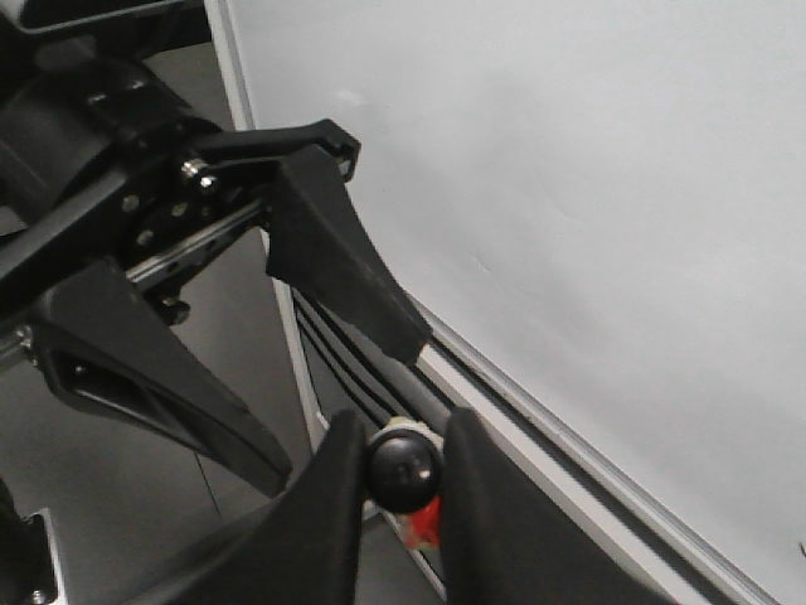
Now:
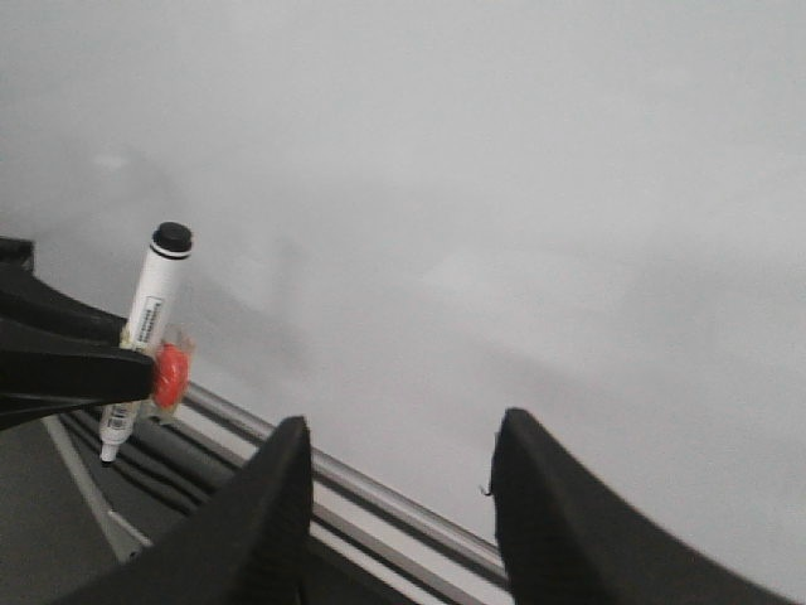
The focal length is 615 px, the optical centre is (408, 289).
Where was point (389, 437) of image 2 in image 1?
[669, 443]
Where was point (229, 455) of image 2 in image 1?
[456, 401]
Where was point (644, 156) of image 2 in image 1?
out of view
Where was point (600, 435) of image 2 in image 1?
out of view
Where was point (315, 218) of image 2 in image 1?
[667, 174]
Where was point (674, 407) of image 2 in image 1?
out of view
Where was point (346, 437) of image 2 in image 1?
[608, 426]
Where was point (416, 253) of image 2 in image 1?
out of view
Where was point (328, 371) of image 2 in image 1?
[612, 349]
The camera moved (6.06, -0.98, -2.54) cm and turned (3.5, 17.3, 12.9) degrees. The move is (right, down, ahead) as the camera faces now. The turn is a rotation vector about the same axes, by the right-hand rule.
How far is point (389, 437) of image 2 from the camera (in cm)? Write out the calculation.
Match in image 1: (669, 443)
Lens distortion: small
With the camera's turn undone = (669, 443) rotated by (-3.5, -17.3, -12.9) degrees = (502, 431)
Disparity in x = 502 - 389 = 113 px
Pixels from centre = 502 - 408 = 94 px
Depth = (focal length · move right - pixels from centre · move ahead) / disparity = (615 · 6.06 - 94 · (-2.54)) / 113 = (3726.9 - (-238.76)) / 113 = 3965.66 / 113 = 35.1 cm
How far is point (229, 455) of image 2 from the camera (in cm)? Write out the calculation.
Match in image 1: (456, 401)
Lens distortion: small
With the camera's turn undone = (456, 401) rotated by (-3.5, -17.3, -12.9) degrees = (298, 450)
Disparity in x = 298 - 229 = 69 px
Pixels from centre = 298 - 408 = -110 px
Depth = (focal length · move right - pixels from centre · move ahead) / disparity = (615 · 6.06 - (-110) · (-2.54)) / 69 = (3726.9 - 279.4) / 69 = 3447.5 / 69 = 50.0 cm
